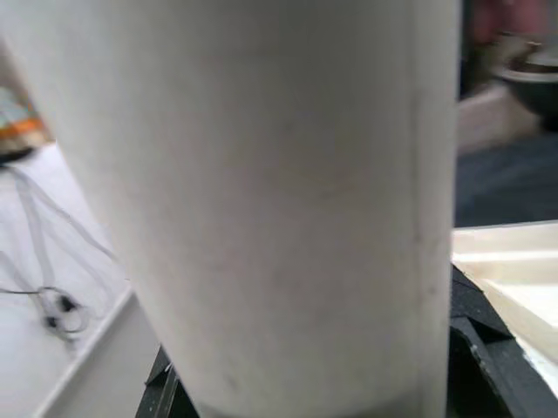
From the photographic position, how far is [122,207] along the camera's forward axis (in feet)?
0.176

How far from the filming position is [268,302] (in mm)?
55

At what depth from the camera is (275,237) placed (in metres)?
0.051

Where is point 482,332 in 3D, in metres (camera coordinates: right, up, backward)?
(0.038, -0.024, -0.065)

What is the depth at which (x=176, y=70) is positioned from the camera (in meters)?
0.042

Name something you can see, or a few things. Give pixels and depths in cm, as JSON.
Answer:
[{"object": "leg", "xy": [288, 199], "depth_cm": 4.8}]

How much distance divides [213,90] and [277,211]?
1.8cm

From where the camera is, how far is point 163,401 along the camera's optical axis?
6.3 cm

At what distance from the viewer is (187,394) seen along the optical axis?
66 mm

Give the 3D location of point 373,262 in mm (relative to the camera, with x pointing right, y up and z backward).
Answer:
(14, -9, -54)

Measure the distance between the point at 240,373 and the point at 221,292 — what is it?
16 millimetres

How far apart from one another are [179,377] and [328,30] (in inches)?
2.49

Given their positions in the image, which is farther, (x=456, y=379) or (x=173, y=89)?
(x=456, y=379)

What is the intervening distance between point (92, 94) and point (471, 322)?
7.3 cm

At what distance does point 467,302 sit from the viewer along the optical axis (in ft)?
0.227

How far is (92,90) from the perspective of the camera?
0.045 meters
